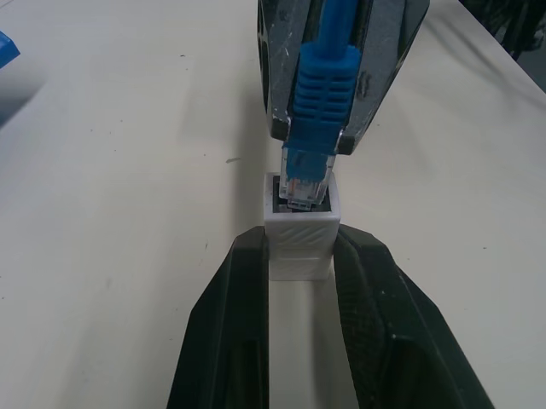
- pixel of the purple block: Can't see any purple block
